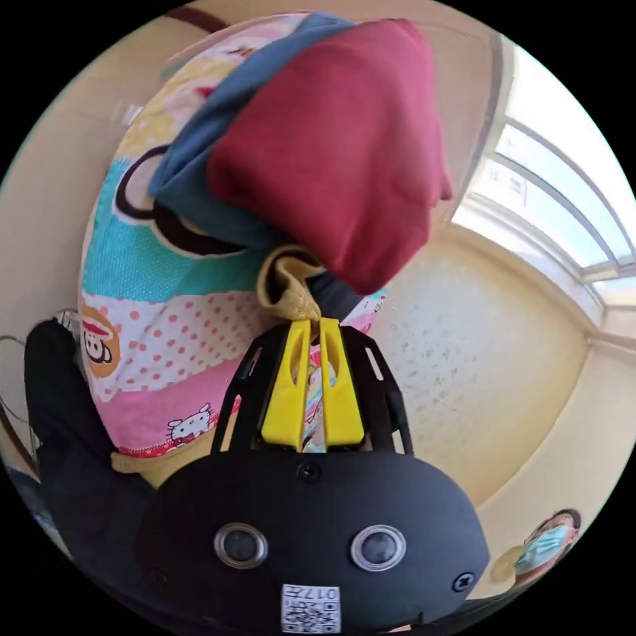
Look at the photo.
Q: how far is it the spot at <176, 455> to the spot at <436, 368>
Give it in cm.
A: 162.4cm
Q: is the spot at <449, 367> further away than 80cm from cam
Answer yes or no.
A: yes
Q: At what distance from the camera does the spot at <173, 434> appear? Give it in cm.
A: 21.3cm
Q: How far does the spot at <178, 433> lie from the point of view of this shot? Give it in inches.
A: 8.7in
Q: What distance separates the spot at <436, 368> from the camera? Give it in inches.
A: 52.1in
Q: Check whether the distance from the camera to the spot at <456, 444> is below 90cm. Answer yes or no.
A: no
